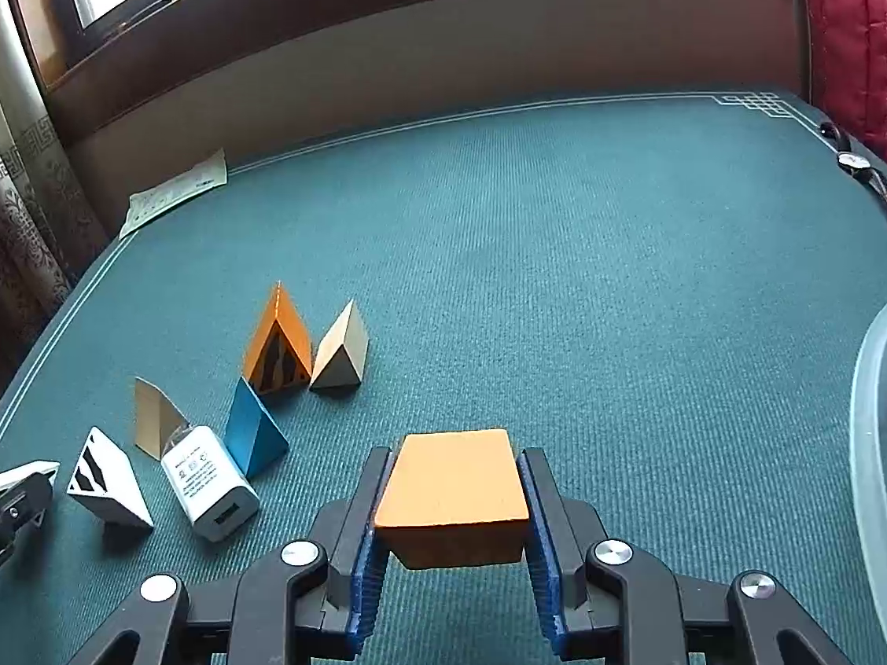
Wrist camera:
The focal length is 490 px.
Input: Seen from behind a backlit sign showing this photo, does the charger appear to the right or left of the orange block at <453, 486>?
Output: right
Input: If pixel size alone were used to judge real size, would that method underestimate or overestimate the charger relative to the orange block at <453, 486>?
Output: underestimate
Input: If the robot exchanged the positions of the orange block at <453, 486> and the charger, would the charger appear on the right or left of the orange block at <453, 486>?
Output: right
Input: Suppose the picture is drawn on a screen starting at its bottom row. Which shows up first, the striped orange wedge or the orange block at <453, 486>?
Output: the orange block
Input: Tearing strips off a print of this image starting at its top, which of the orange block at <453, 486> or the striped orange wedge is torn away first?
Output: the striped orange wedge
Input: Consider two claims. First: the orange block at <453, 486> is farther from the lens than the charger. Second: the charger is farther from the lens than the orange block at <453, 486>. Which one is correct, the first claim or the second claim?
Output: the second claim
